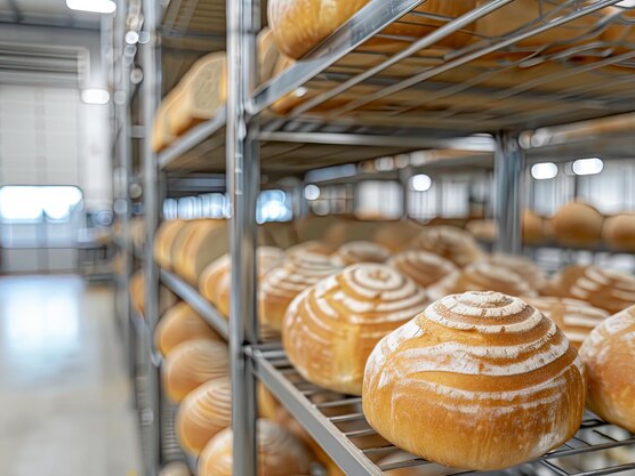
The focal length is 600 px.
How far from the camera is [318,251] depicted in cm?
144

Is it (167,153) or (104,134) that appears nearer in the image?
(167,153)

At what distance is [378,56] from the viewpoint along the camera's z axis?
75 cm

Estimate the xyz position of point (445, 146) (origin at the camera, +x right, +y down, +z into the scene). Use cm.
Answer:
(36, -25, 166)

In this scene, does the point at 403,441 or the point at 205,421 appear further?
the point at 205,421

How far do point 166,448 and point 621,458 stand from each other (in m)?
1.77

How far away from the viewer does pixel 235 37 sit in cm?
111

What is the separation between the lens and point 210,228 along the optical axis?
1917 millimetres

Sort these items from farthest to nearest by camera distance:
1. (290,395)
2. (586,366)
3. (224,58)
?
(224,58), (290,395), (586,366)

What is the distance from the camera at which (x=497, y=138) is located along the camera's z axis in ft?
5.19

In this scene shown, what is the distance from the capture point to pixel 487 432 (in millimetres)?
524

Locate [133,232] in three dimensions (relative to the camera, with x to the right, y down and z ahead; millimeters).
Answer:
(-1128, -35, 3664)

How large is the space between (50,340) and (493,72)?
5347mm

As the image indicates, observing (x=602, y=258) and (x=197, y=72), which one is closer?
(x=197, y=72)

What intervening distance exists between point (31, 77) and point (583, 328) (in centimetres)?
1148

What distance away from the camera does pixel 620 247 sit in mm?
1917

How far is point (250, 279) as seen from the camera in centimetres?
113

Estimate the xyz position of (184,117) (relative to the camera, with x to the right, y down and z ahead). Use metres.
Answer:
(-0.40, -0.36, 1.80)

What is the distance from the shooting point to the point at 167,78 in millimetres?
3220

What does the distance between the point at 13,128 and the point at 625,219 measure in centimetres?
1106

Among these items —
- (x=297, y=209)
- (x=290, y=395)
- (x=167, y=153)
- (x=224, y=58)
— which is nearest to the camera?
(x=290, y=395)

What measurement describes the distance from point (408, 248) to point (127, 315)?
2888 mm

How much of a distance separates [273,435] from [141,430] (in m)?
2.10
